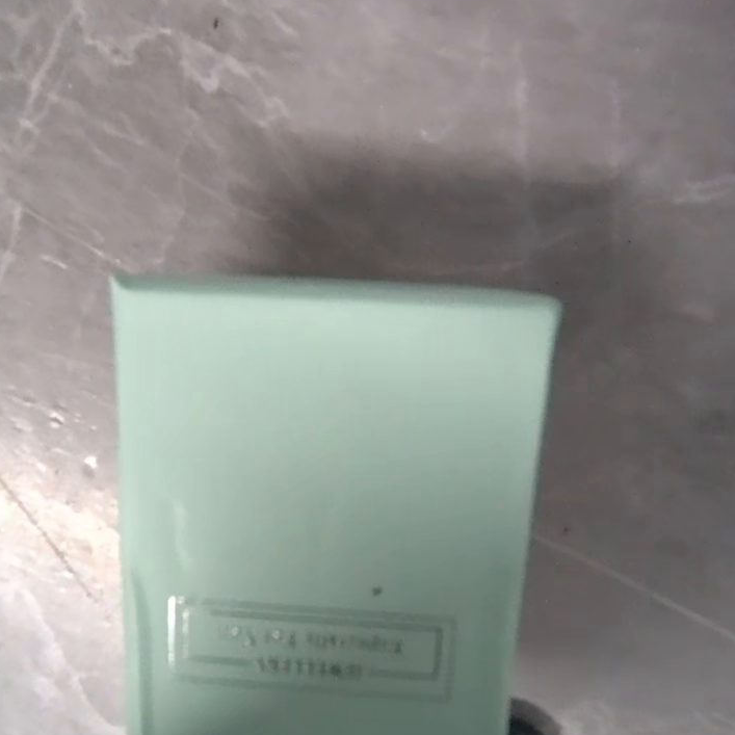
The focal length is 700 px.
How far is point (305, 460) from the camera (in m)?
0.081
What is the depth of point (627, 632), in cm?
12.6
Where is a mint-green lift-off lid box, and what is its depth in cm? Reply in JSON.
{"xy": [327, 413], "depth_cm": 8.0}
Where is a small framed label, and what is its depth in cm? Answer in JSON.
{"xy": [237, 642], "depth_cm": 8.5}
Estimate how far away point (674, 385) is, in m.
0.117
